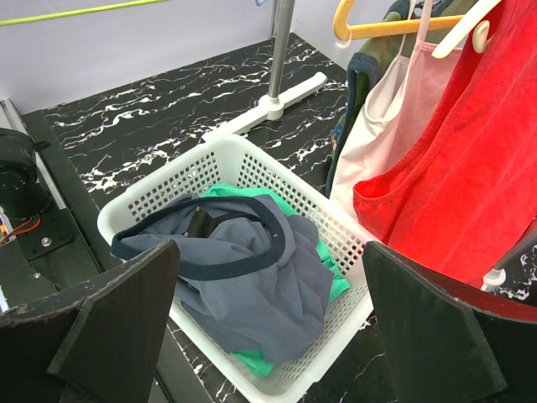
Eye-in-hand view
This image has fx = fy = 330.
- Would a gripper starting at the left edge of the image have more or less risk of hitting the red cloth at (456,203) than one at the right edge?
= less
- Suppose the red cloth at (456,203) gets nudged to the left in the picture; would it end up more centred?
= yes
